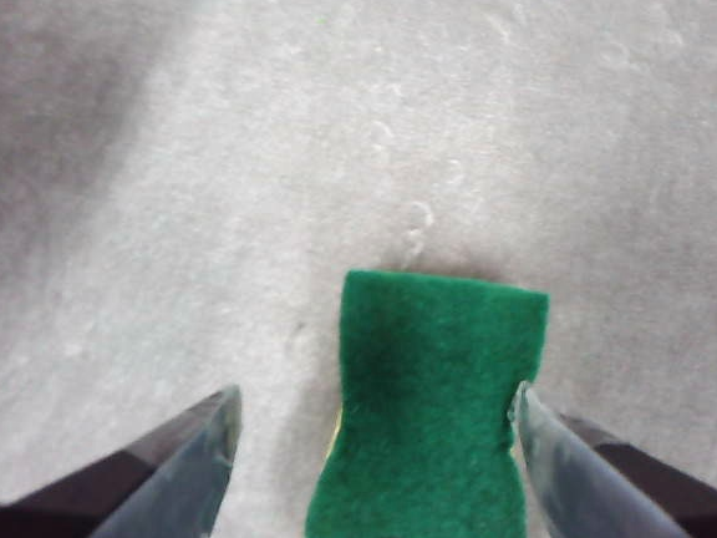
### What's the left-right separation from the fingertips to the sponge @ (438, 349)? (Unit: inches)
Probably 0.6 in to the right.

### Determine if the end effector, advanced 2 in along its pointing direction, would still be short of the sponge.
Nope

